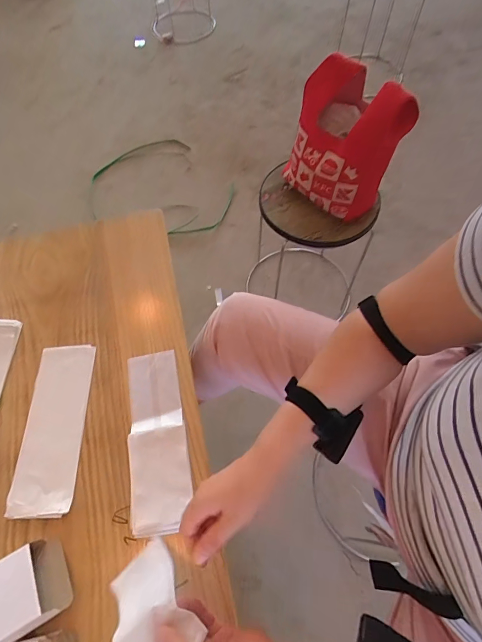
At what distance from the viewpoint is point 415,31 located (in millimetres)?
1498

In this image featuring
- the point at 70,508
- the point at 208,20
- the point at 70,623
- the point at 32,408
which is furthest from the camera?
the point at 208,20

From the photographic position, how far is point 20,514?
50.4cm

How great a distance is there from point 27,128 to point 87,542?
1840 millimetres

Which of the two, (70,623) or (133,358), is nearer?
(70,623)

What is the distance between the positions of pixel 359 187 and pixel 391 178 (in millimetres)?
874

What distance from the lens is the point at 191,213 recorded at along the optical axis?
1.424 m

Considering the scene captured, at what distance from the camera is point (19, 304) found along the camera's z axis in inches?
26.24

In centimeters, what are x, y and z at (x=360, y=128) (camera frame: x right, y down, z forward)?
(21.1, -34.0, 64.6)

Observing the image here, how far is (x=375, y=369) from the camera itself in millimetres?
415

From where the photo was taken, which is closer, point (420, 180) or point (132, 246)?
point (132, 246)

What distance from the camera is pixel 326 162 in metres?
0.731

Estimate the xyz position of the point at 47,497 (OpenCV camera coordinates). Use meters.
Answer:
(-0.269, 0.246, 0.510)

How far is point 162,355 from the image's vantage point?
1.992 ft

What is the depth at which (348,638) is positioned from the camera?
0.824 meters

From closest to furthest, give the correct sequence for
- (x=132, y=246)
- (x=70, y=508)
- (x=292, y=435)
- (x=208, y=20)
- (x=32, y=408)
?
(x=292, y=435), (x=70, y=508), (x=32, y=408), (x=132, y=246), (x=208, y=20)

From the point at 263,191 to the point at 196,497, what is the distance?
0.712m

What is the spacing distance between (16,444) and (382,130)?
80.7 cm

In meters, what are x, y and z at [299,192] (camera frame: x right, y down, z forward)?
(0.135, -0.296, 0.848)

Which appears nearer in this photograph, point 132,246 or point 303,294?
point 132,246

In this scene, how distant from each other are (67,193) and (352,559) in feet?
6.239

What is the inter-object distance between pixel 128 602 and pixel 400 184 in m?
1.592

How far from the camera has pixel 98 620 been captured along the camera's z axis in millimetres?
454
